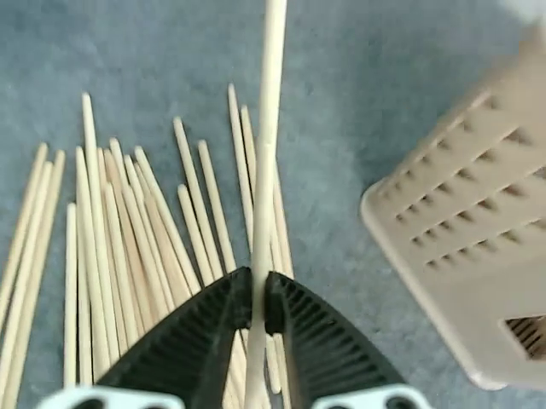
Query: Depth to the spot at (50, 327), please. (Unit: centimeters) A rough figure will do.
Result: 20cm
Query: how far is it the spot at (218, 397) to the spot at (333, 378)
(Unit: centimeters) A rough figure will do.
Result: 3cm
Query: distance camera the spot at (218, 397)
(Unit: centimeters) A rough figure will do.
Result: 9cm
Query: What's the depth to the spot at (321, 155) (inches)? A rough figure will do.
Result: 10in
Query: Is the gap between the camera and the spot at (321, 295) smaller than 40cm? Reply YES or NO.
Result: YES
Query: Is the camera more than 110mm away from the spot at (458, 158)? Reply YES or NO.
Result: YES
